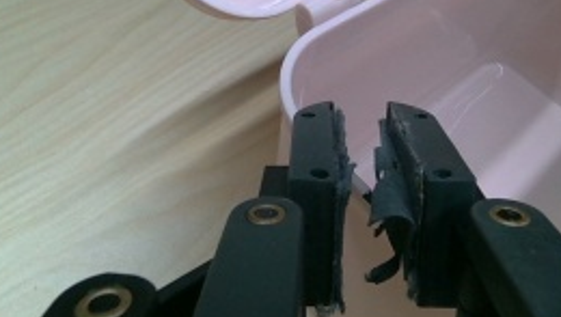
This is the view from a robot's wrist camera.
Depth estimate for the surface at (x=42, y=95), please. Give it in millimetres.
I'd say 263 mm.
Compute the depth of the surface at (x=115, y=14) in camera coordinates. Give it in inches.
Its depth is about 11.7 in.
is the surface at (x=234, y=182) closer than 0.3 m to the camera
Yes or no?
Yes
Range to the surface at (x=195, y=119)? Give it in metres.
That's 0.263 m.
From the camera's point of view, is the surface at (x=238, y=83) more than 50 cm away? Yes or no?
No
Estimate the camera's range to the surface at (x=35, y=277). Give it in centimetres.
Approximately 21.7 cm.
